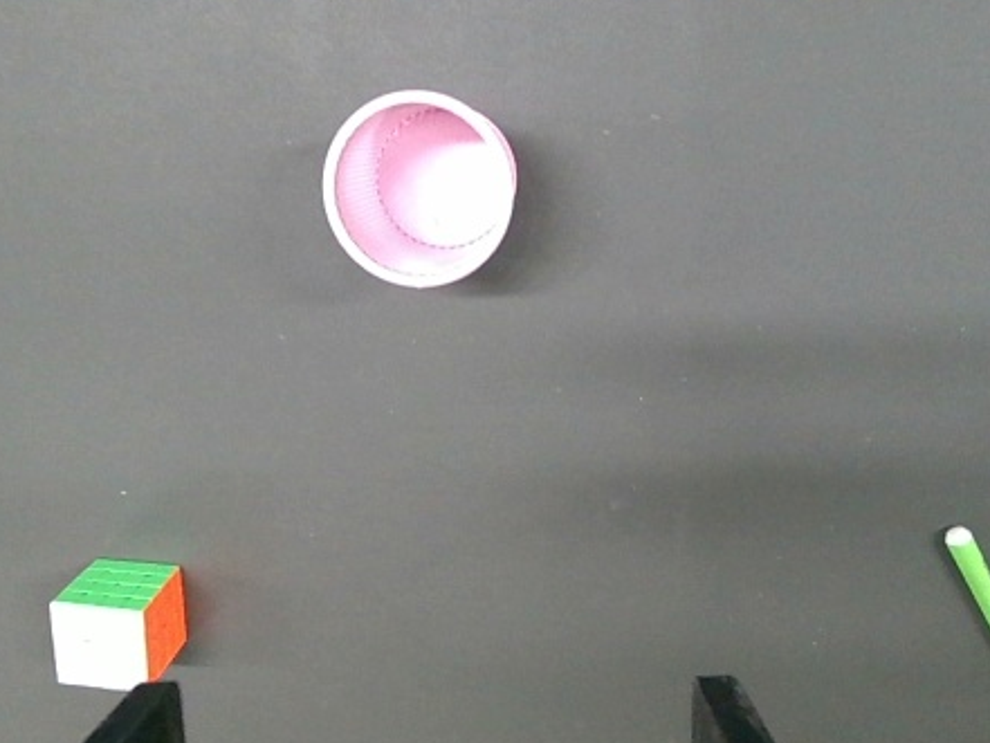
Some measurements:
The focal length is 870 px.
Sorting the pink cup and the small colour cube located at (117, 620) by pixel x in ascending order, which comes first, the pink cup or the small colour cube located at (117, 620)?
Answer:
The small colour cube
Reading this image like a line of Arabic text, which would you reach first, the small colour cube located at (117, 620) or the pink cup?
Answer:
The pink cup
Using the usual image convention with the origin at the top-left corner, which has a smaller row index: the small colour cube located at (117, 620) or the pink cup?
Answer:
The pink cup
